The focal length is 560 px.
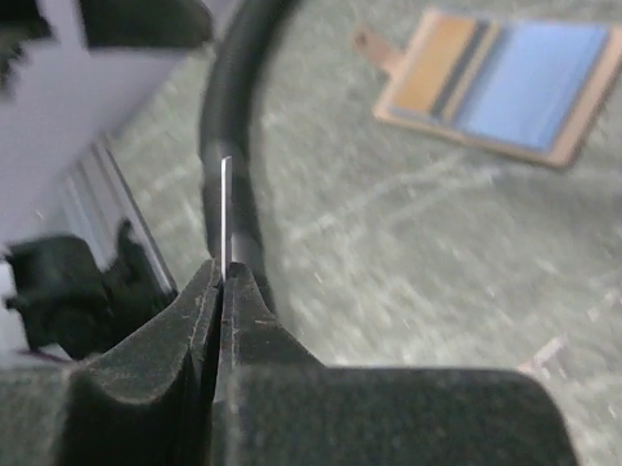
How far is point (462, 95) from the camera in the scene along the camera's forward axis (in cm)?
43.9

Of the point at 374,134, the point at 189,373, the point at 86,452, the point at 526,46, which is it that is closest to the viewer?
the point at 86,452

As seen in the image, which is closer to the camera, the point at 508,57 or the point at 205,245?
the point at 508,57

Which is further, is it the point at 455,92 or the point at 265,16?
the point at 265,16

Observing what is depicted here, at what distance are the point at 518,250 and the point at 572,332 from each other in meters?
0.060

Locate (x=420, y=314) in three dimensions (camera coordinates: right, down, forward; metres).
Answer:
(0.074, 0.056, 0.402)

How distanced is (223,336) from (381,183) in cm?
37.1

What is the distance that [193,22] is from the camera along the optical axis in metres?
0.196

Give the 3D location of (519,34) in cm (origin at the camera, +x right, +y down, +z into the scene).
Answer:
(15.6, -15.0, 43.3)

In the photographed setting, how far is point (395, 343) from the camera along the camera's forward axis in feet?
1.325

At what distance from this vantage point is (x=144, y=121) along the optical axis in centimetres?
65.7

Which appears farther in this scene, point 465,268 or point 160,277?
point 160,277

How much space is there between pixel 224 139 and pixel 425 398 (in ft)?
1.643

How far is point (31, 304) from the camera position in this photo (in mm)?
396

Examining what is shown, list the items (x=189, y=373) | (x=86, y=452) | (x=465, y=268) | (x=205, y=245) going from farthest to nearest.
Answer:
(x=205, y=245) > (x=465, y=268) > (x=189, y=373) > (x=86, y=452)

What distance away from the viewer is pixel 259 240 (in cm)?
49.0

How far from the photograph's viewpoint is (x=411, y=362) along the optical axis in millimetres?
393

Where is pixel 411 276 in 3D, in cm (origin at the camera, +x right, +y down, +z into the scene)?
(7.1, 3.0, 41.4)

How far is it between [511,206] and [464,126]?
0.074 m

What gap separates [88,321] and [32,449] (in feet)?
1.418

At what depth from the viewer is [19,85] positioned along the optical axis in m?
0.599

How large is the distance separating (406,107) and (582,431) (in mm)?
260

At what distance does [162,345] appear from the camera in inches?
3.43
